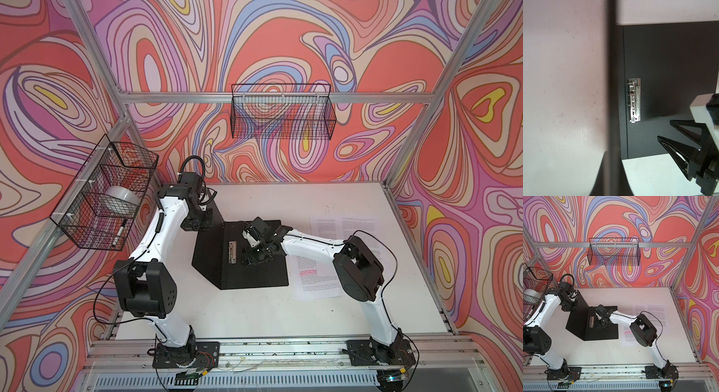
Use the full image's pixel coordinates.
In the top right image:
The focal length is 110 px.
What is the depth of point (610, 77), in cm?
24.7
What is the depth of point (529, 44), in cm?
22.1
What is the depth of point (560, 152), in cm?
27.6
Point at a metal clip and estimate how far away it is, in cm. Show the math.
Position in the image: (635, 100)
Edge pixels: (634, 78), (634, 122)
Size in pixels = 122 − 78 = 44 px
True size ≈ 10.3 cm
Distance = focal length × true size ÷ size in pixels = 110 × 10.3 ÷ 44 = 25.8 cm
